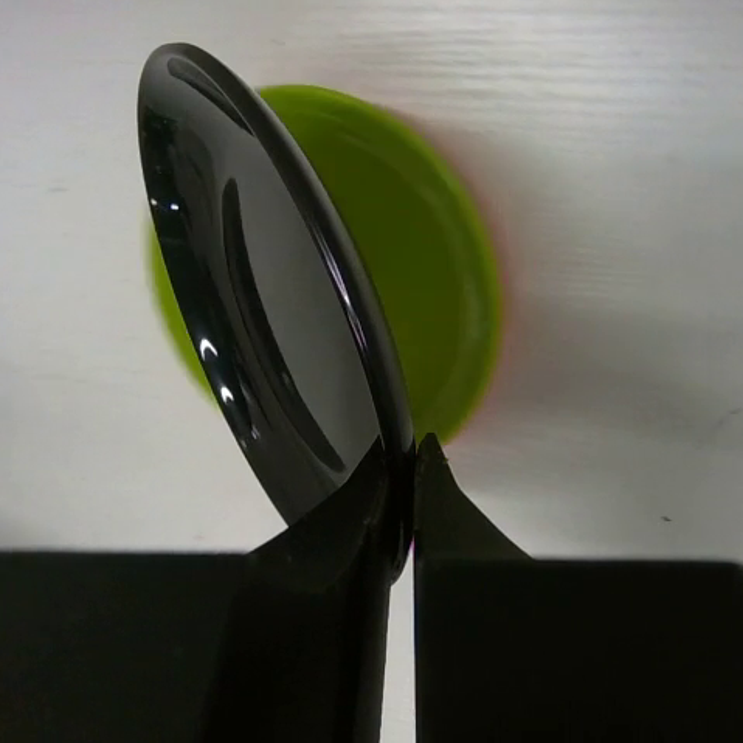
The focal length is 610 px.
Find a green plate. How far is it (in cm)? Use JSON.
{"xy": [405, 207], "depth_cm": 22.4}
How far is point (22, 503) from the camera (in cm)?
38.6
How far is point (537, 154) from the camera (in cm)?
20.8
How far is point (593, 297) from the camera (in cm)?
21.9
